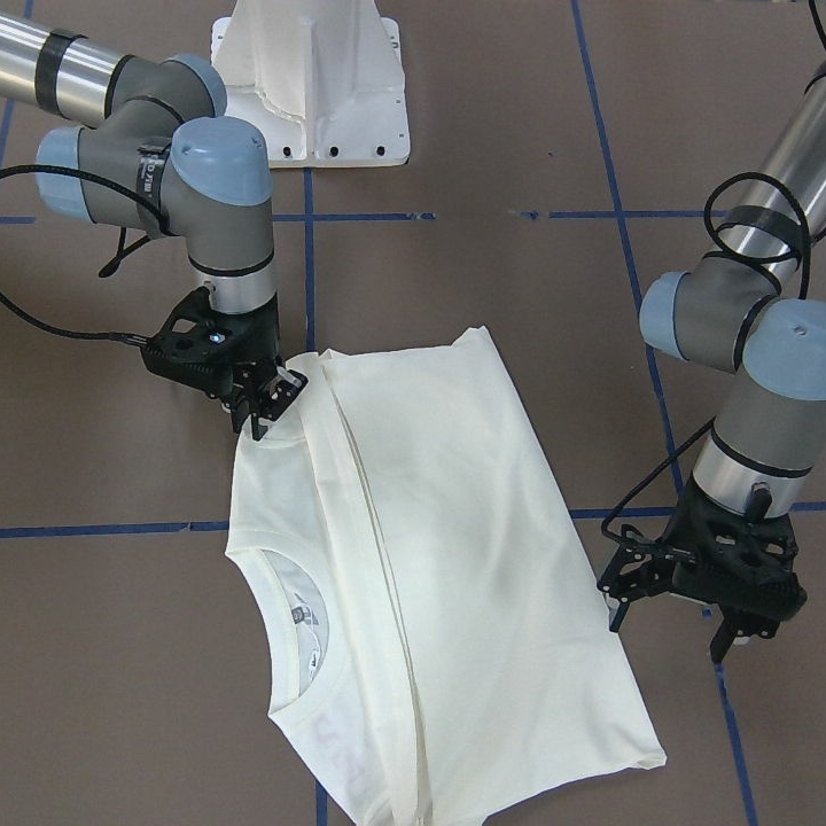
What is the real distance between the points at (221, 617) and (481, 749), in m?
0.277
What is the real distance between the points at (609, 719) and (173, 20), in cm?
106.4
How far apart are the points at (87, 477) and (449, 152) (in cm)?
62.4
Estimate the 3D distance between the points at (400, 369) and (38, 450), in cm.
40.1
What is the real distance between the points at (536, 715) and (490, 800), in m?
0.085
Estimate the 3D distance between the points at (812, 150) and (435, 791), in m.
0.663
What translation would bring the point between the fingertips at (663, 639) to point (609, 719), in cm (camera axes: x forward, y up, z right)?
3.9, -8.7, -3.7
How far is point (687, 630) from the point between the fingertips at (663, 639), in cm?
11.0
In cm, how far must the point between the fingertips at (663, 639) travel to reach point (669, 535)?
12.3
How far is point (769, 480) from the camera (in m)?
0.574
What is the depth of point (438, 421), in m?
0.874
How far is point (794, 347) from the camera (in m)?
0.528
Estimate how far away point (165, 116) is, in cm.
69.4
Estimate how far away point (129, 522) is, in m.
0.824
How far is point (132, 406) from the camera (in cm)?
88.2
